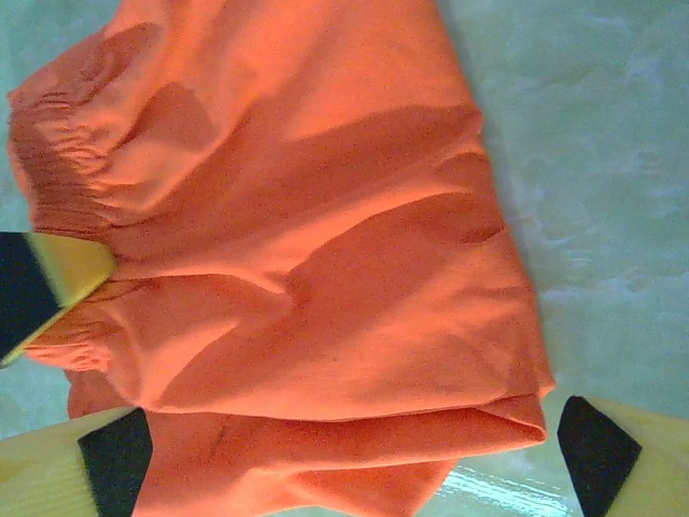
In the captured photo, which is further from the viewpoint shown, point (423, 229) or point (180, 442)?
point (180, 442)

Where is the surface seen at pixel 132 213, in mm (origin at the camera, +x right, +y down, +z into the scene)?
(-107, -23, 209)

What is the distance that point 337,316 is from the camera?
18.2 centimetres

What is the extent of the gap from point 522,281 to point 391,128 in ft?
0.295

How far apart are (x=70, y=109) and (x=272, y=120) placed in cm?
10.0

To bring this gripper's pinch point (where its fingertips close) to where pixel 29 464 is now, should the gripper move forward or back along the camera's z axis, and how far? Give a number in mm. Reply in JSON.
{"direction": "back", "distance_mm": 25}

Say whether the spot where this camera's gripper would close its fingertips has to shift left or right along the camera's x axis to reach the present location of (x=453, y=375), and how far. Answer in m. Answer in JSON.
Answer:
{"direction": "right", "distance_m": 0.041}

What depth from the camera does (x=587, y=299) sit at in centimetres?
18.2

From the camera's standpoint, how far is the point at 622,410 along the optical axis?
0.083 meters

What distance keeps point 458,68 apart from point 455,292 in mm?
104

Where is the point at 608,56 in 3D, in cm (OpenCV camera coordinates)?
(11.3, -8.8, 17.9)

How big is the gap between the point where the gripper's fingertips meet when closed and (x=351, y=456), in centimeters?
9.4

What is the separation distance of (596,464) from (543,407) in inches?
4.64

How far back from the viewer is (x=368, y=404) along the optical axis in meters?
0.172

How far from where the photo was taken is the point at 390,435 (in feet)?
0.570

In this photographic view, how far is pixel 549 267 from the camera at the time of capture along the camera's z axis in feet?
0.616

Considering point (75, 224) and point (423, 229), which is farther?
point (75, 224)

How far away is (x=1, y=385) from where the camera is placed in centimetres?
32.5

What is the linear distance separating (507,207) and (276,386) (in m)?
0.131

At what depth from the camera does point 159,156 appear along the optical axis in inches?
7.97

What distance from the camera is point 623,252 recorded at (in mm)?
177

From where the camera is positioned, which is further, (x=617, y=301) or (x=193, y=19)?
(x=193, y=19)

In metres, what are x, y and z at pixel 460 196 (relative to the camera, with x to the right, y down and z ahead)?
(0.049, -0.027, 0.183)

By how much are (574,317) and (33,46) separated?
40.5 cm

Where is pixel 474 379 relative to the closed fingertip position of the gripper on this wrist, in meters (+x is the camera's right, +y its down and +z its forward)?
(0.049, 0.012, 0.075)
